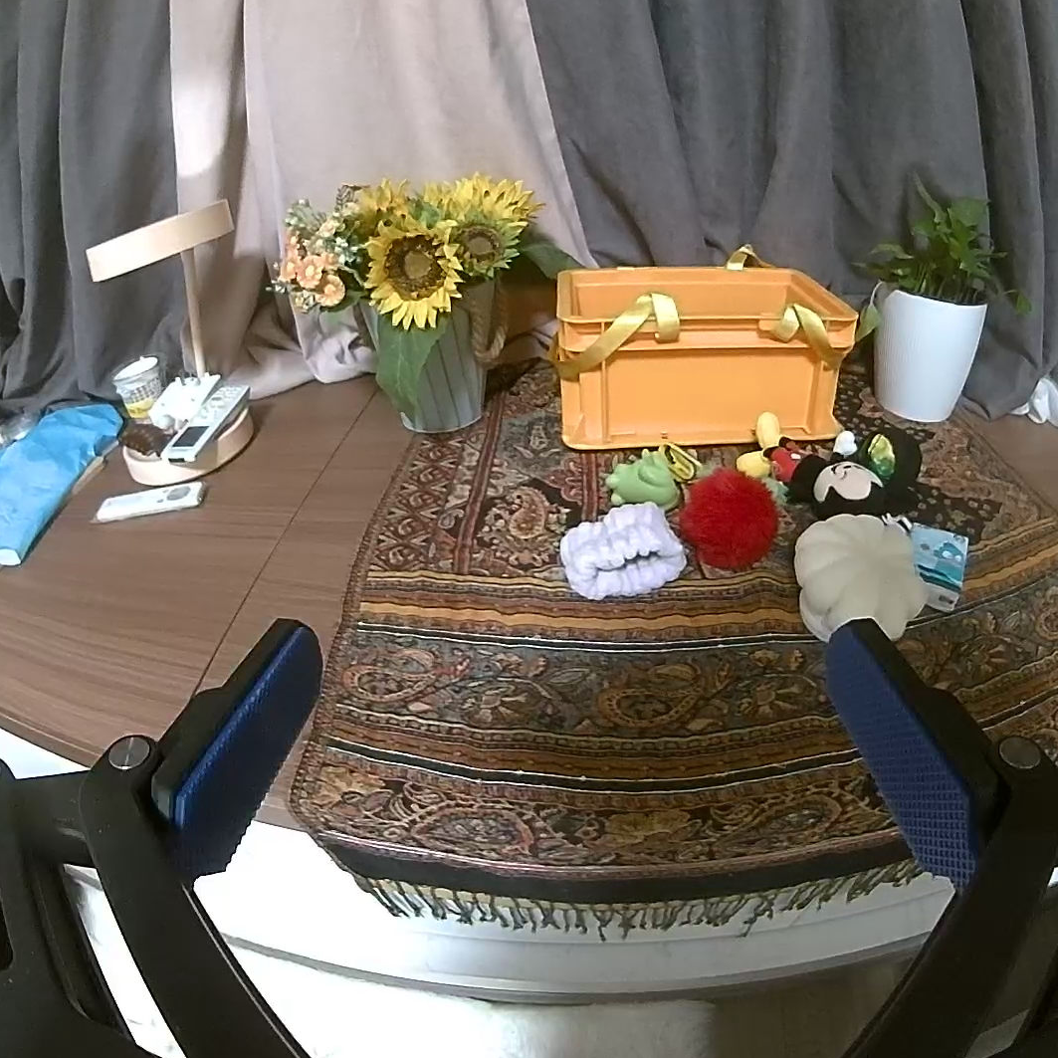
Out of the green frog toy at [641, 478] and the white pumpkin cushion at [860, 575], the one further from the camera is the green frog toy.
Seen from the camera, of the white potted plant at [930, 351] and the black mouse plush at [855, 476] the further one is the white potted plant.
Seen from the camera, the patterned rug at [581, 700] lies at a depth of 14.3 inches.
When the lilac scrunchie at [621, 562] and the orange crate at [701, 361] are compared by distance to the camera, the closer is the lilac scrunchie.
